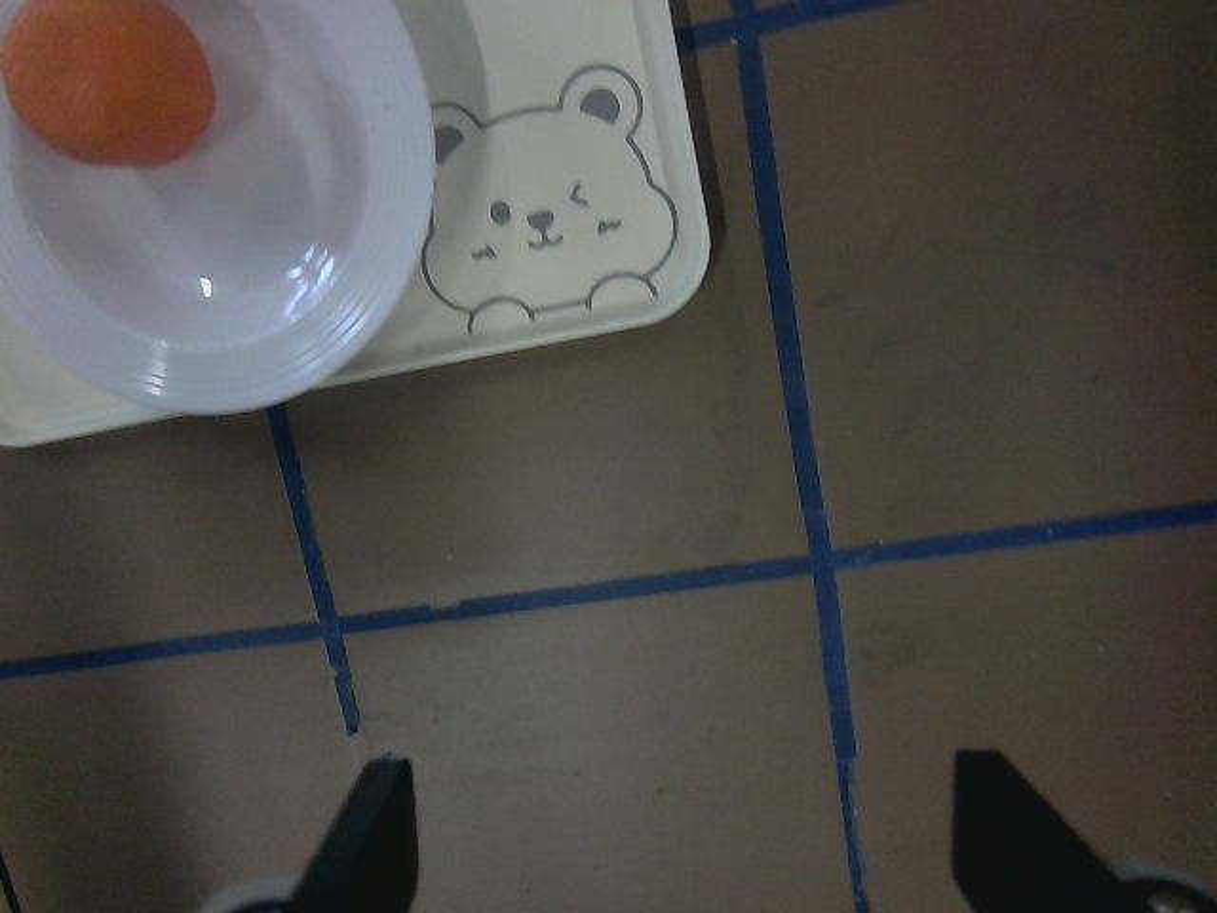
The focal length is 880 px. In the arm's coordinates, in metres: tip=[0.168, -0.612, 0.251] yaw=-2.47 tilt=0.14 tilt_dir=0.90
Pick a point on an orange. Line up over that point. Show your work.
Orange: at (107, 77)
Going straight down, the gripper lands at: (712, 501)
Gap right in the image ≈ -0.229 m
Gap up in the image ≈ 0.181 m
Image right, in the arm's axes = (cos(yaw), sin(yaw)) = (cos(-2.47), sin(-2.47)) = (-0.783, -0.622)
Image up, in the arm's axes = (-sin(yaw), cos(yaw)) = (0.622, -0.783)
Move = gap right × image right + gap up × image up = -0.229 × (-0.783, -0.622) + 0.181 × (0.622, -0.783) = (0.292, 0.001) m
Goal = tip + move = (0.168, -0.612) + (0.292, 0.001) = (0.460, -0.611) m
Length of the move = √(0.292² + 0.001²) = 0.292 m
Lined up before the move (within 0.02 m)? 0.292 ≥ 0.02, so no
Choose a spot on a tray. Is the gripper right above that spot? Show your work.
Tray: at (567, 223)
Going straight down, the gripper lands at: (712, 501)
Gap right in the image ≈ -0.064 m
Gap up in the image ≈ 0.127 m
Image right, in the arm's axes = (cos(yaw), sin(yaw)) = (cos(-2.47), sin(-2.47)) = (-0.783, -0.622)
Image up, in the arm's axes = (-sin(yaw), cos(yaw)) = (0.622, -0.783)
Move = gap right × image right + gap up × image up = -0.064 × (-0.783, -0.622) + 0.127 × (0.622, -0.783) = (0.129, -0.060) m
Goal = tip + move = (0.168, -0.612) + (0.129, -0.060) = (0.297, -0.672) m
Length of the move = √(0.129² + (-0.060)²) = 0.142 m
Lined up (within 0.02 m)? 0.142 ≥ 0.02, so no
